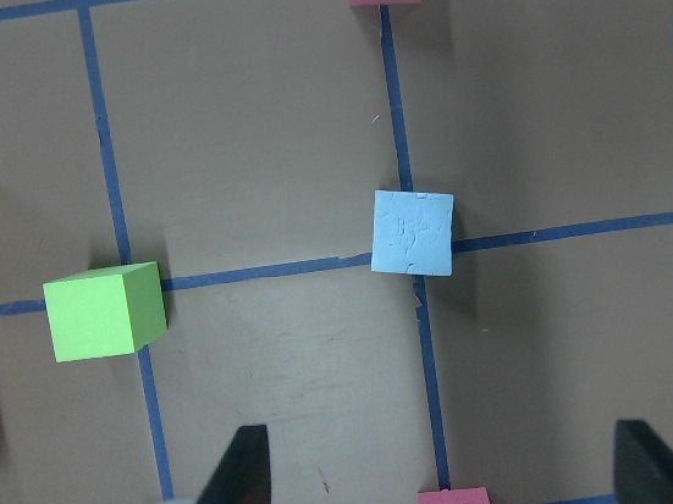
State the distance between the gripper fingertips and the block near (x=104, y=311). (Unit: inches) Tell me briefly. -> Approximately 13.5 in.
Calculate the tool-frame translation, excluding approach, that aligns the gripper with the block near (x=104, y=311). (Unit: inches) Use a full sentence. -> It's 9.0 in left and 1.2 in down in the gripper's frame.
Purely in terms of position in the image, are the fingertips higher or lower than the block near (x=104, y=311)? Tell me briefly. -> The fingertips are lower in the image.
